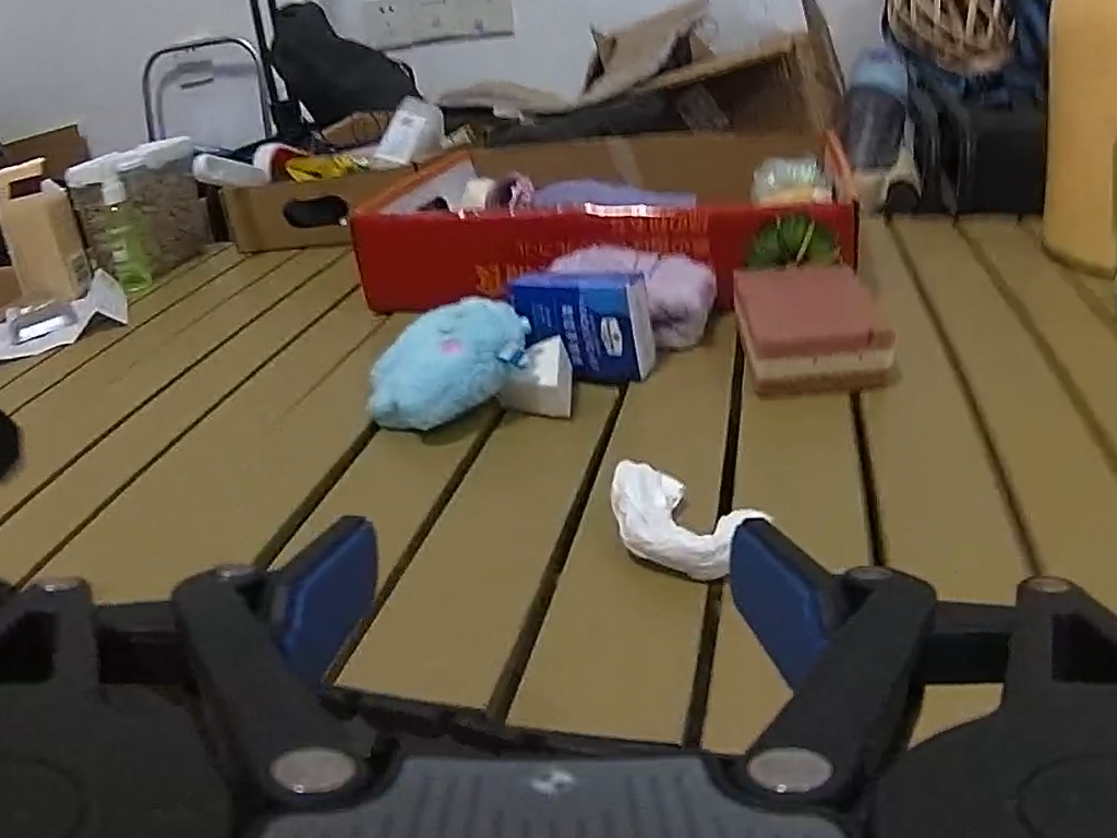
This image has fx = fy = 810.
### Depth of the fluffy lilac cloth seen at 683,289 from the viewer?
0.439 m

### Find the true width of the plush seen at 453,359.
0.051 m

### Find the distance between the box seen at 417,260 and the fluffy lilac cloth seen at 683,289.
0.184 m

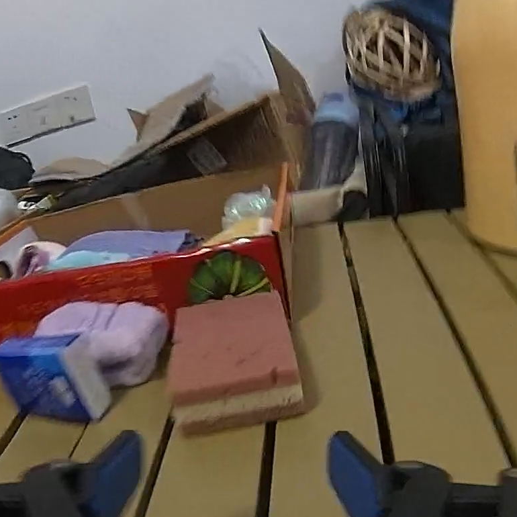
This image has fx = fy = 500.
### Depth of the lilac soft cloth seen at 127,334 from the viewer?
0.317 m

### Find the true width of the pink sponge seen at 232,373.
0.069 m

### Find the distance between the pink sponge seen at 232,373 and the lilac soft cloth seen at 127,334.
0.091 m

